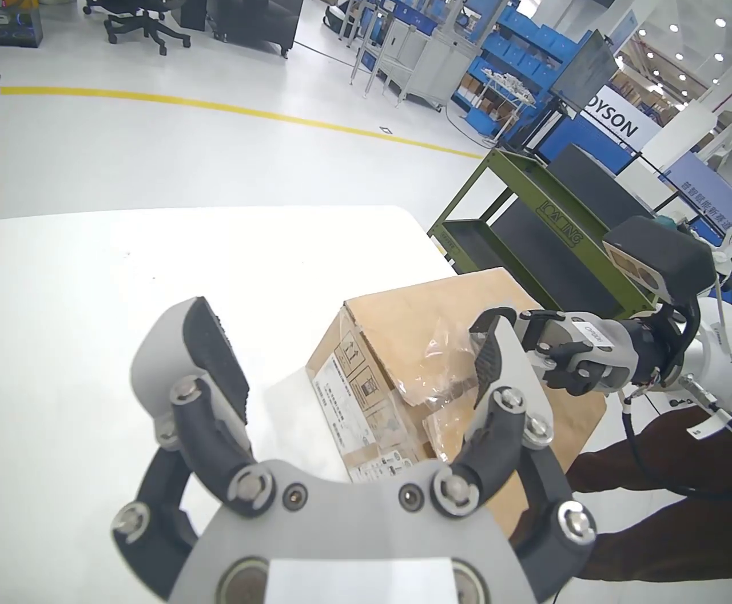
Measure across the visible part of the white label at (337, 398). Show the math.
Actual size: about 10.4 cm
Opposite edges: (323, 365), (358, 449)
Apparent size = sqrt((358 - 323)^2 + (449 - 365)^2) = 91 px
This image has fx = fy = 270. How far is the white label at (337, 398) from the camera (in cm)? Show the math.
Distance from the camera = focal length * actual size / apparent size = 270 * 10.4 / 91 = 30.9 cm
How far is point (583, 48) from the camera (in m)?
3.250
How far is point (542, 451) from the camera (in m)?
0.084
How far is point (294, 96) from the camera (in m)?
2.438
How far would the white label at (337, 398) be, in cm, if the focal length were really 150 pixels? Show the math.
Distance from the camera = focal length * actual size / apparent size = 150 * 10.4 / 91 = 17.1 cm
